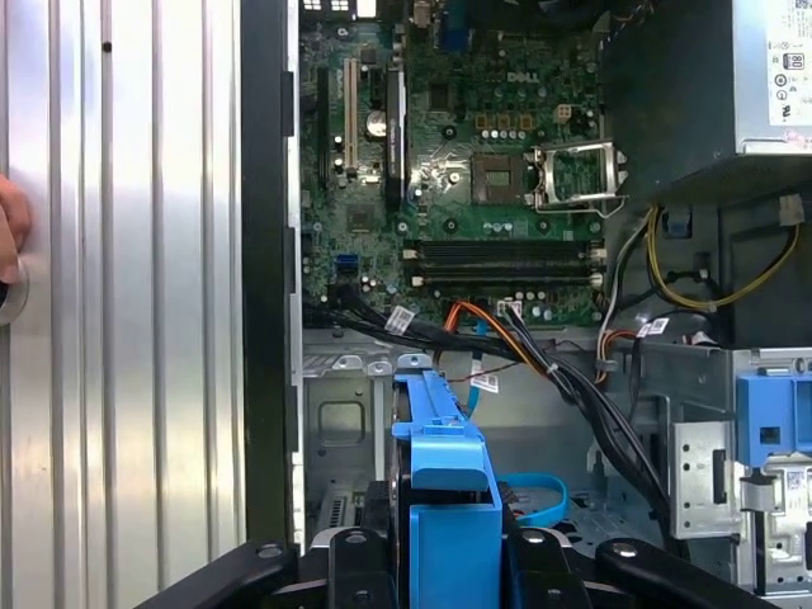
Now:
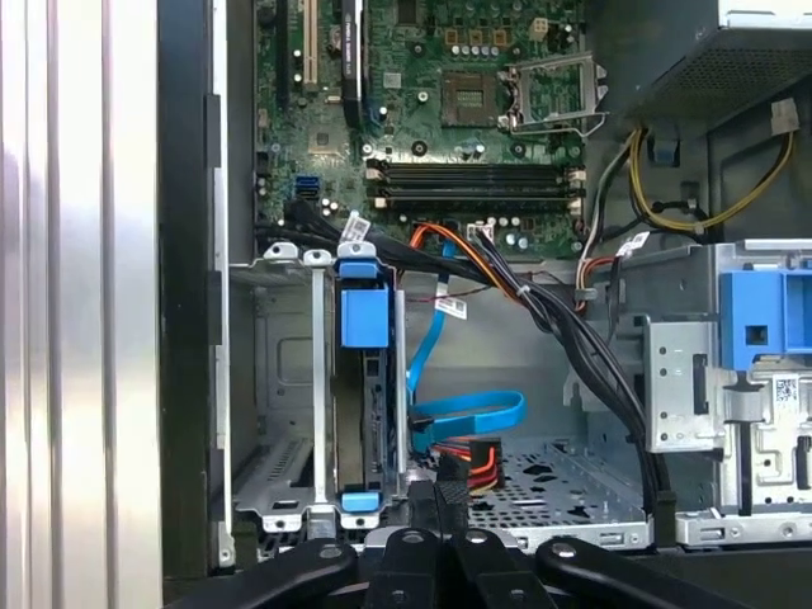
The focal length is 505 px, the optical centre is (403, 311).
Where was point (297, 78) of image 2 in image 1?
[338, 162]
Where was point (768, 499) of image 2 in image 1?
[780, 578]
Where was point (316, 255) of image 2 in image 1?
[378, 367]
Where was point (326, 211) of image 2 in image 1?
[366, 287]
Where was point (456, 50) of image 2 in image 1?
[485, 134]
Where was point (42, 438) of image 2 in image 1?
[99, 497]
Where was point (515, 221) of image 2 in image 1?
[541, 295]
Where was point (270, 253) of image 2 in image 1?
[338, 364]
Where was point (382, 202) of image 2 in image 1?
[419, 281]
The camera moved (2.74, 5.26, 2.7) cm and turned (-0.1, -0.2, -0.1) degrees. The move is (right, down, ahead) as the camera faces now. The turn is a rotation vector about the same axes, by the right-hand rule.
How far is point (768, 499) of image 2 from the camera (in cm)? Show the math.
Same point in image 1: (780, 578)
Lens distortion: small
Corrected for the turn = (780, 578) rotated by (0.1, 0.2, 0.1) degrees = (782, 578)
Disparity in y = 578 − 499 = 79 px
Pixels from centre = 578 − 311 = 267 px
Depth = (focal length × move down − pixels from centre × move ahead) ÷ disparity = (505 × 5.26 − 267 × 2.7) ÷ 79 = (2656.3 − 720.9) ÷ 79 = 1935.4 ÷ 79 = 24.5 cm
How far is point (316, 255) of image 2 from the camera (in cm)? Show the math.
Same point in image 1: (378, 367)
Lens distortion: small
Corrected for the turn = (378, 367) rotated by (0.1, 0.2, 0.1) degrees = (380, 366)
Disparity in y = 366 − 255 = 111 px
Pixels from centre = 366 − 311 = 55 px
Depth = (focal length × move down − pixels from centre × move ahead) ÷ disparity = (505 × 5.26 − 55 × 2.7) ÷ 111 = (2656.3 − 148.5) ÷ 111 = 2507.8 ÷ 111 = 22.6 cm
